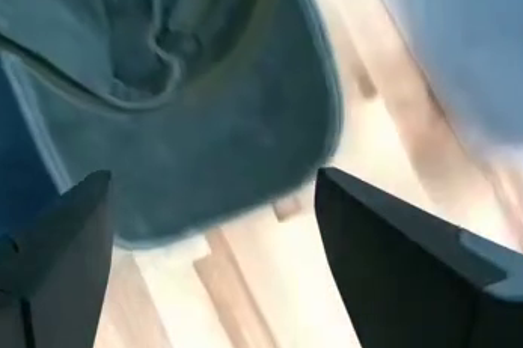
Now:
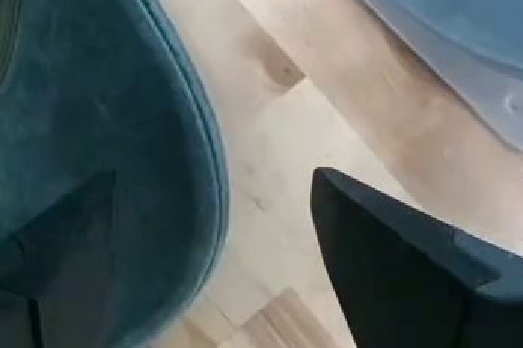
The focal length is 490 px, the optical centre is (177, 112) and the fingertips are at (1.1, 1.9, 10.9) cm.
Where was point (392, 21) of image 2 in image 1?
[430, 77]
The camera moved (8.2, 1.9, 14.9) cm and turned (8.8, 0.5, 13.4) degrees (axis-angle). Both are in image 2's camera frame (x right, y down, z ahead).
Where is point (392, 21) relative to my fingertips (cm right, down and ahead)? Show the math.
Match in image 1: (430, 77)
Lens distortion: small
Without the rotation = (430, 77) rotated by (-8.8, -0.5, -13.4) degrees = (417, 95)
Parallax in y = 95 - 21 = 74 px
Pixels from centre = 95 - 112 = -17 px
Depth = (focal length * move down - pixels from centre * move ahead) / parallax = (490 * 1.9 - (-17) * 14.9) / 74 = (931 - (-253.3)) / 74 = 1184.3 / 74 = 16.0 cm
Right of the camera = (x - centre x) * depth / focal length = (392 - 177) * 16.0 / 490 = 7.0 cm
Down from the camera = (y - centre y) * depth / focal length = (21 - 112) * 16.0 / 490 = -3.0 cm
From the fingertips = (right, down, depth) - fingertips = (7.0, -3.0, 16.0) - (1.1, 1.9, 10.9) = (5.9, -4.9, 5.1) cm
Would the fingertips close on that exact spot? no
